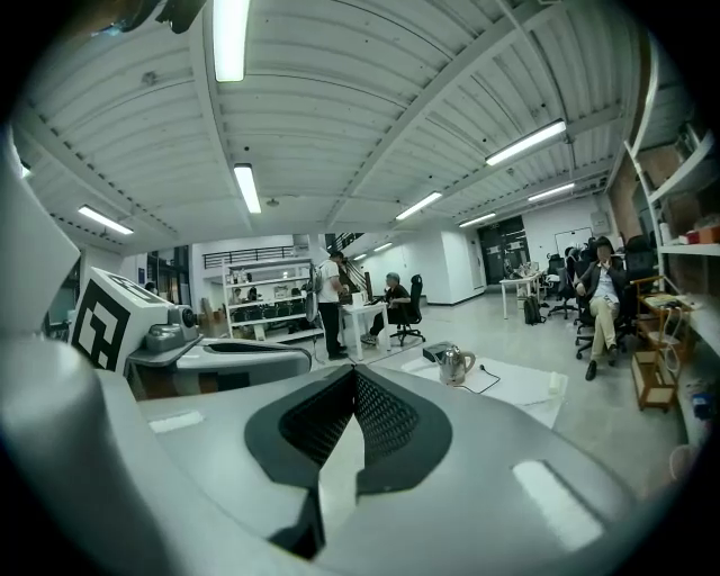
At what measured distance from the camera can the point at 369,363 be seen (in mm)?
2178

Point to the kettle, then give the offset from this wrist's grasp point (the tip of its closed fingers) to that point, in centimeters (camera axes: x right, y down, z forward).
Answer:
(452,366), offset (56.0, 43.1, 75.8)

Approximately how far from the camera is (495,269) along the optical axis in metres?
4.998

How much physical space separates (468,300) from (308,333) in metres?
5.066

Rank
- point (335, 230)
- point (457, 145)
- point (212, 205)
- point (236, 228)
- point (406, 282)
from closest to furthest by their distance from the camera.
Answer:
1. point (457, 145)
2. point (212, 205)
3. point (236, 228)
4. point (335, 230)
5. point (406, 282)

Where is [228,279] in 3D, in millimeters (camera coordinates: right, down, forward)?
(-2621, -83, 2964)

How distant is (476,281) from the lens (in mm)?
5297

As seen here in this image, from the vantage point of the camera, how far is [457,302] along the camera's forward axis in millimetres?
4913

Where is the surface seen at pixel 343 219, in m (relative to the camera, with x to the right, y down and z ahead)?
(-0.397, -1.728, 4.434)

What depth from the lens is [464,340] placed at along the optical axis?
2351 millimetres

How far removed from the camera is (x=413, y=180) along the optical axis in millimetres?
2843

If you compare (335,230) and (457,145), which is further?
(335,230)

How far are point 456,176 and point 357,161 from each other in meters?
1.965

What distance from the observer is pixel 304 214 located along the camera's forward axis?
12.148ft

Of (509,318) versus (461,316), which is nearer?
(509,318)

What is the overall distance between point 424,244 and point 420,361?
16.319 feet

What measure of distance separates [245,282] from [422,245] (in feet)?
17.305

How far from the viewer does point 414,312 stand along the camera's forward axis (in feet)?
8.868
